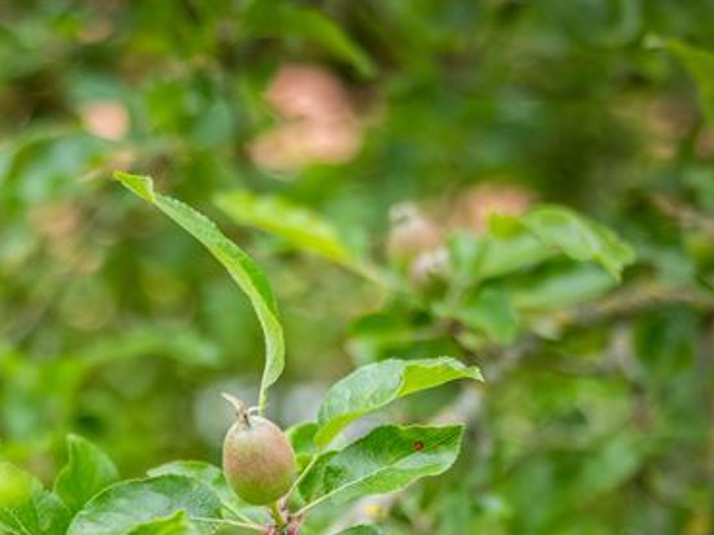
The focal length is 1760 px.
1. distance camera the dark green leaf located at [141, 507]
22.9in or so.
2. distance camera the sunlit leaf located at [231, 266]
23.3in or so.
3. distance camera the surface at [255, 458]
22.4in or so.
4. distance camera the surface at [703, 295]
33.8in or so.
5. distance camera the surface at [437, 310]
29.8in or so.
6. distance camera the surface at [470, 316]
29.6in or so.
